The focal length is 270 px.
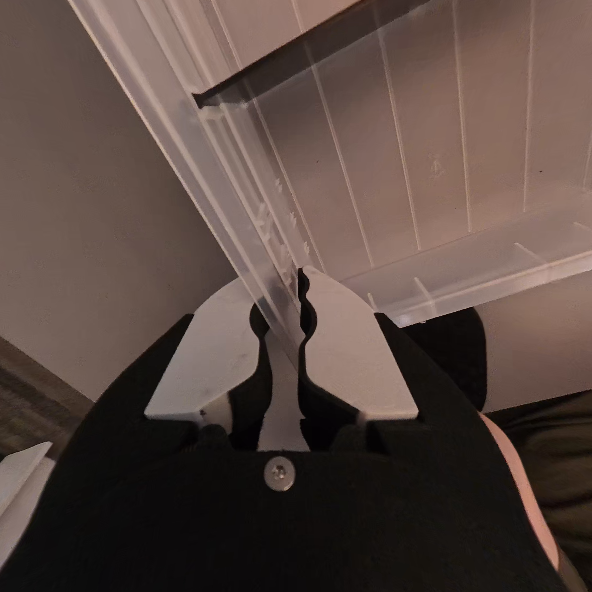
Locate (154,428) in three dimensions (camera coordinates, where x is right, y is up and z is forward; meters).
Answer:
(-0.032, -0.029, 0.061)

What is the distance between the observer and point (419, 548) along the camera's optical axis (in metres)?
0.044

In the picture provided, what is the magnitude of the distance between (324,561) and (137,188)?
0.639 feet

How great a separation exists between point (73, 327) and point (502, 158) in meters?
0.338

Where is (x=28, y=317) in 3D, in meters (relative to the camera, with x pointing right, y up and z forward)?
(-0.224, -0.017, 0.219)

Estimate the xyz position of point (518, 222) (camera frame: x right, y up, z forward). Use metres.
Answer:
(0.143, 0.048, 0.176)

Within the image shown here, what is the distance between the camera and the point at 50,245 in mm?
184

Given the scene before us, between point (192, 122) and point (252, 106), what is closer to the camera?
point (192, 122)

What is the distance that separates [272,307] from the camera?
4.30 inches

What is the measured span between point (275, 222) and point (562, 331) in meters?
0.280

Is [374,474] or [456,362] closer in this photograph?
[374,474]

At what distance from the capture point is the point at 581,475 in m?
0.295

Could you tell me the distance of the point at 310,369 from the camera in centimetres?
7.6

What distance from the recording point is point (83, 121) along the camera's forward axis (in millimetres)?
143

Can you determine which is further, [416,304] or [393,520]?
[416,304]

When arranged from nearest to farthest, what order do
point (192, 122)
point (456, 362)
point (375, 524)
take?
point (375, 524), point (192, 122), point (456, 362)

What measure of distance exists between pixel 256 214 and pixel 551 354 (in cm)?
31.2

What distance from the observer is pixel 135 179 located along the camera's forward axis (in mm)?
162

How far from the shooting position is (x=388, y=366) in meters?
0.078

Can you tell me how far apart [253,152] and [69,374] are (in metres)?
0.281

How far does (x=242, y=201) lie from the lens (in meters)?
0.101

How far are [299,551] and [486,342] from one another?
245mm

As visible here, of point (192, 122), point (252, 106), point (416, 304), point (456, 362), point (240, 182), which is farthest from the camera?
point (456, 362)
